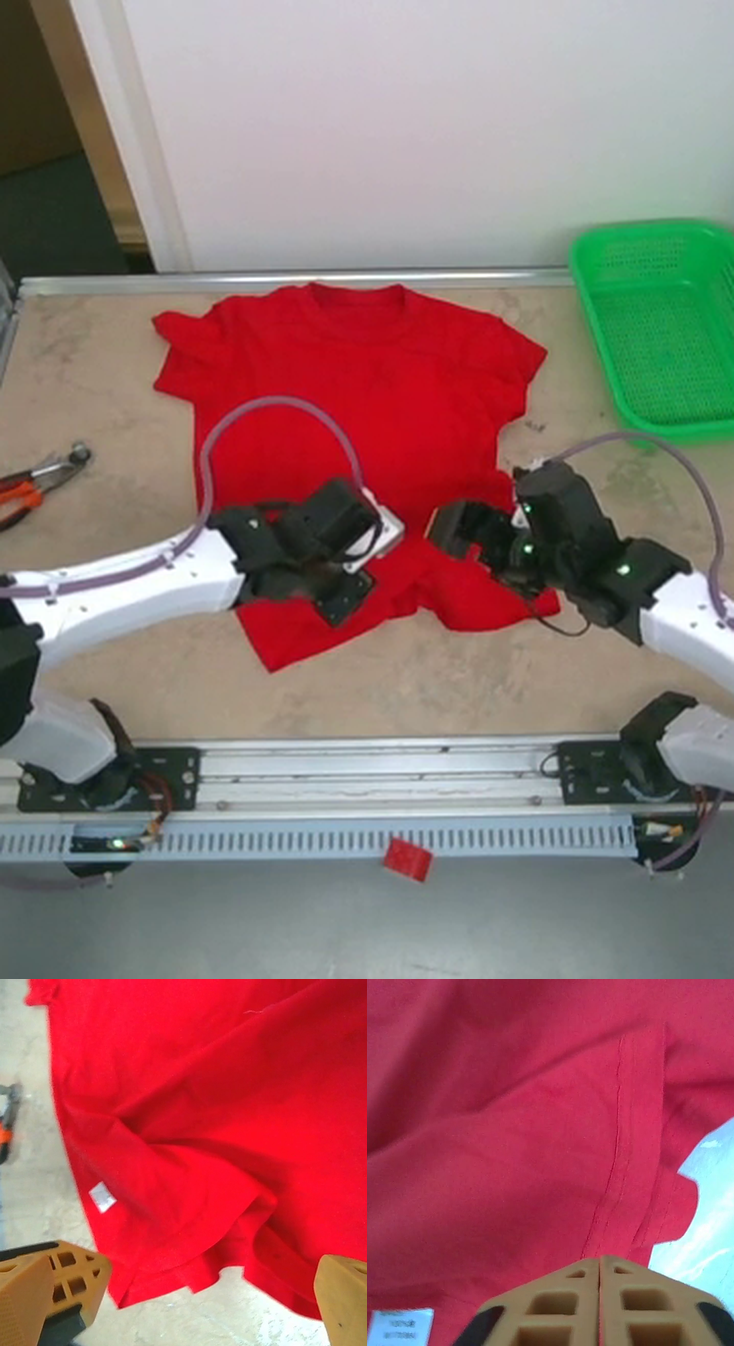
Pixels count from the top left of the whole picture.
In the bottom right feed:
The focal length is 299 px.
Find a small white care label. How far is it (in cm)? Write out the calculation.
Location: (401, 1326)
Endpoints: (369, 1327), (430, 1327)
Span in pixels = 430 - 369 = 61 px
True span ≈ 3.3 cm
Depth = focal length × true span / span in pixels = 299 × 3.3 / 61 = 16.2 cm
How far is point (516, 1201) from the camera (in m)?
0.144
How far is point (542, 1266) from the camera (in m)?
0.156
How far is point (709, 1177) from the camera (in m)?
0.169
